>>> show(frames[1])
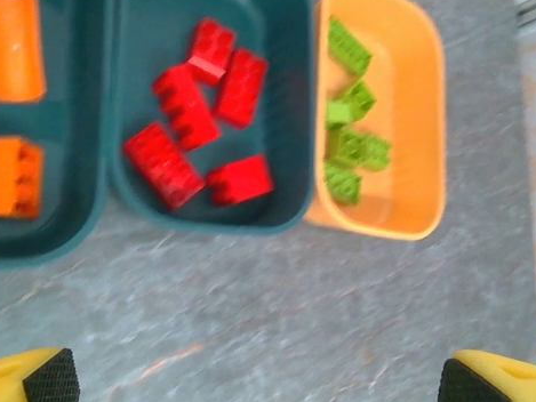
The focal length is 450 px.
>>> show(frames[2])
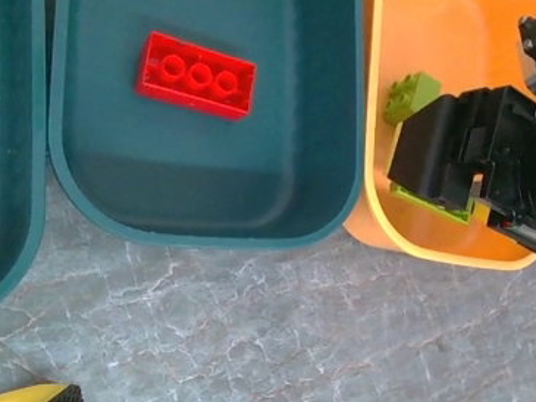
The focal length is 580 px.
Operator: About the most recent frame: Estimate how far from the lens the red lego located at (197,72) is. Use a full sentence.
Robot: Seen from the camera, the red lego located at (197,72) lies at a depth of 33.9 centimetres.
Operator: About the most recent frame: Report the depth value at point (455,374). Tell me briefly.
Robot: The distance from the camera to point (455,374) is 41.8 centimetres.
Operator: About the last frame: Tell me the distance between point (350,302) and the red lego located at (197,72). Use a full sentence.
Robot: A straight line from point (350,302) to the red lego located at (197,72) would be 17.9 centimetres long.
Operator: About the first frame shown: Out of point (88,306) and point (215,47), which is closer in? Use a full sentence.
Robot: In the depth comparison of point (88,306) and point (215,47), the closer one is point (88,306).
